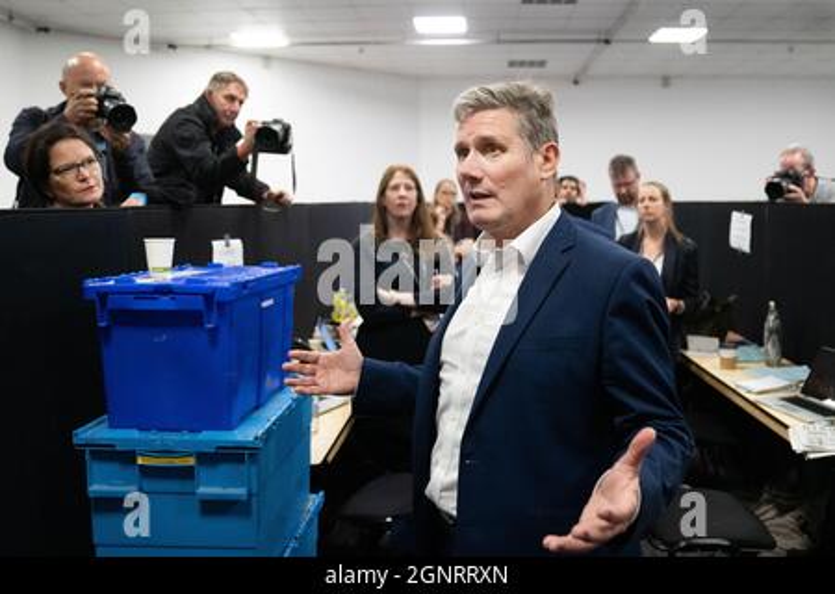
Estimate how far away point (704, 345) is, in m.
3.82
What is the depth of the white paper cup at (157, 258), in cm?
184.9
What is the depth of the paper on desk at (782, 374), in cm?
324.0
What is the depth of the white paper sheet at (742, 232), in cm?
421.5
